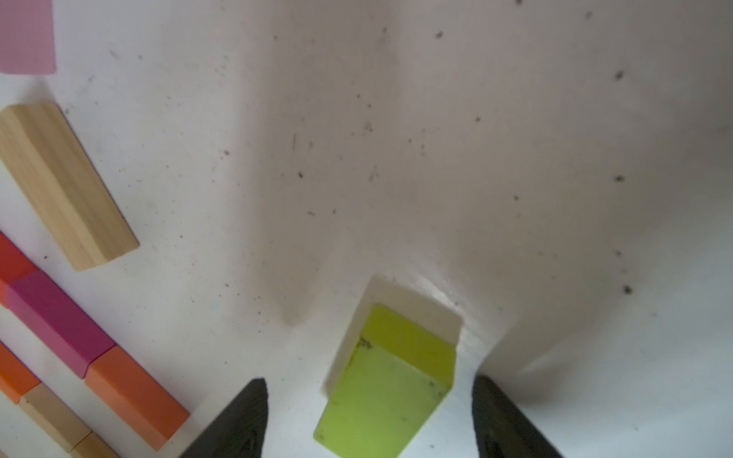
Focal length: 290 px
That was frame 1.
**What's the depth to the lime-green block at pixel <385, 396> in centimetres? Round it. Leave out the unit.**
9

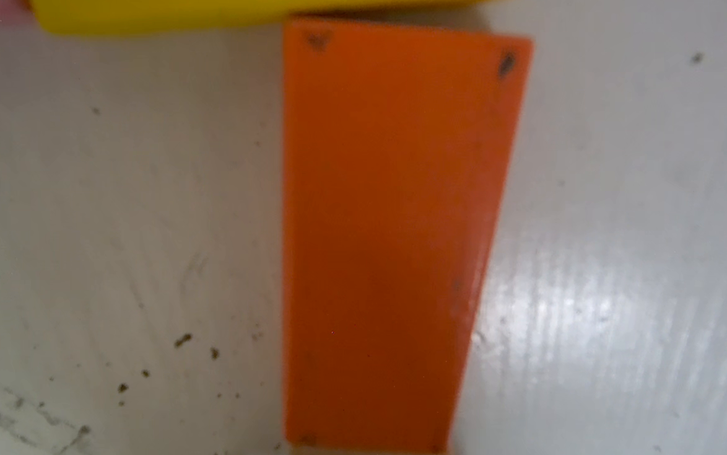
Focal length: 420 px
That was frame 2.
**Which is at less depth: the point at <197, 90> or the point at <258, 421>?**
point at <197, 90>

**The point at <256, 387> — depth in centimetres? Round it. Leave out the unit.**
8

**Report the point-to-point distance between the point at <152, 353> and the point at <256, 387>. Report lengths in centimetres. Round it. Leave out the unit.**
2

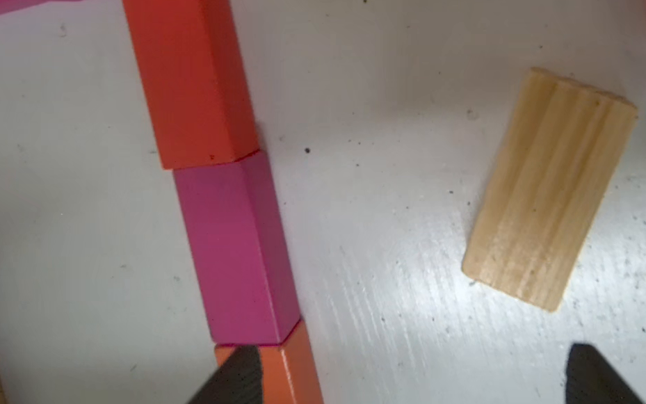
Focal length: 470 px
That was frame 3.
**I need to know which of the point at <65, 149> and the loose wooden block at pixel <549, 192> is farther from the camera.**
point at <65, 149>

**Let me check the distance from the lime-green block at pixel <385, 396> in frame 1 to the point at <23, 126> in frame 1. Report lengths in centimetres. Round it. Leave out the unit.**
16

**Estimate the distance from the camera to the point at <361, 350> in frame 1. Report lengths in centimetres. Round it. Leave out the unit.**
9

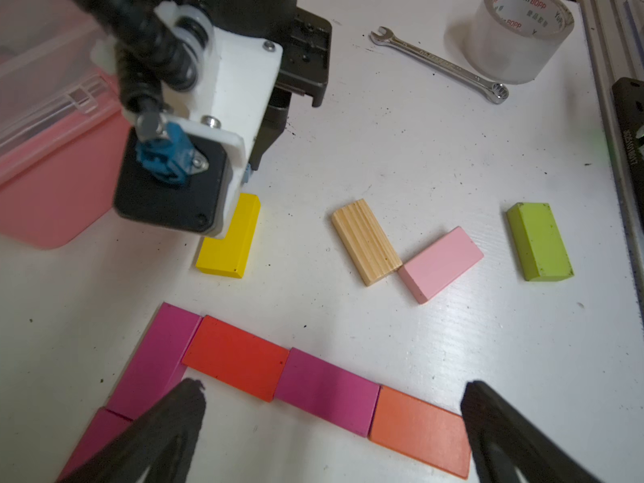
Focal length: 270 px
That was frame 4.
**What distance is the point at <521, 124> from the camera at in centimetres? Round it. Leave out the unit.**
27

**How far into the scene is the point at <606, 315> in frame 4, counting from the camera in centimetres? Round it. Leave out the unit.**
20

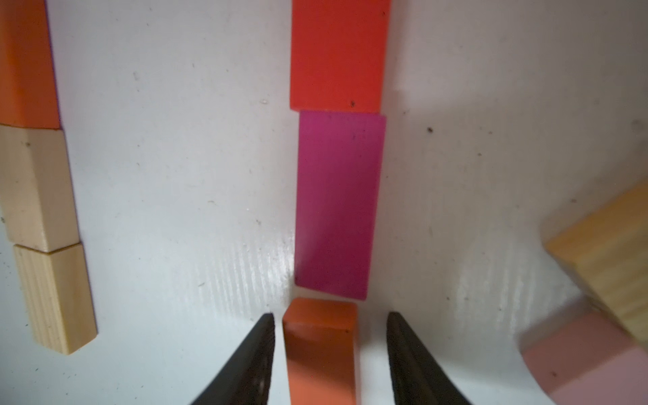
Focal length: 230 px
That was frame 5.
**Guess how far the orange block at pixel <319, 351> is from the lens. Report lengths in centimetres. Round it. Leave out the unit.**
9

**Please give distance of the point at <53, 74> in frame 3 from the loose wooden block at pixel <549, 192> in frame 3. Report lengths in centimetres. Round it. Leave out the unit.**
19

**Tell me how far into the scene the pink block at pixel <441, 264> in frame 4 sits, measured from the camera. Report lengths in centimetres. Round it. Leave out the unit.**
19

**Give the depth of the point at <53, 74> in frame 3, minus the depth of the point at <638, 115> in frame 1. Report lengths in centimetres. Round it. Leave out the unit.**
13

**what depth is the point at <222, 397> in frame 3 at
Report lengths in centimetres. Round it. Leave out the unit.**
9

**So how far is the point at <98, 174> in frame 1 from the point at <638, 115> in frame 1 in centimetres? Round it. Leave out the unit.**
18

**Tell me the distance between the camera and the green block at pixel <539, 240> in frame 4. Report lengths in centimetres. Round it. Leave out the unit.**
20

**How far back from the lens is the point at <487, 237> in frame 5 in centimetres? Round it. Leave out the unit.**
8

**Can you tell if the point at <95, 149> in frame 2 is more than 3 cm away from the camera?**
yes

